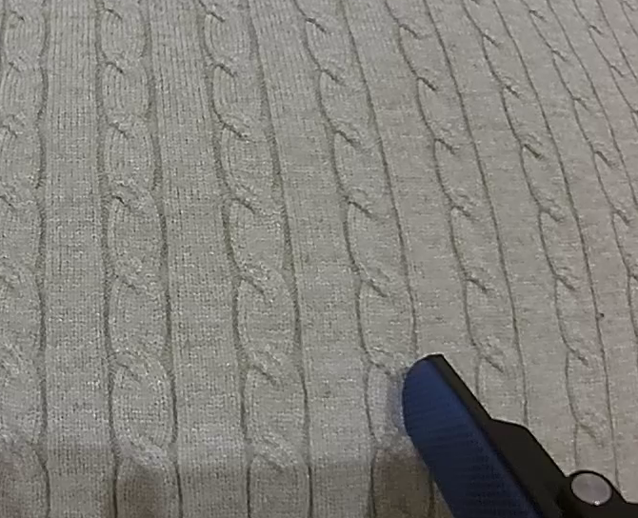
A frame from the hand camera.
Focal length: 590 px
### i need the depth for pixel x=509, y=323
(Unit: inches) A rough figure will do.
5 inches

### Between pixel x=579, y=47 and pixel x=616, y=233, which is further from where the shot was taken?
Pixel x=579, y=47

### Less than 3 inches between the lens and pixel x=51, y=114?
Nope

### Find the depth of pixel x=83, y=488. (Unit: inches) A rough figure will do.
4 inches

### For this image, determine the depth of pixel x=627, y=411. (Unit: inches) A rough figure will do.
5 inches

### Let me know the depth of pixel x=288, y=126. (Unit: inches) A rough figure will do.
5 inches

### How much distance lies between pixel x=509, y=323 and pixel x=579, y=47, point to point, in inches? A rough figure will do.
4 inches

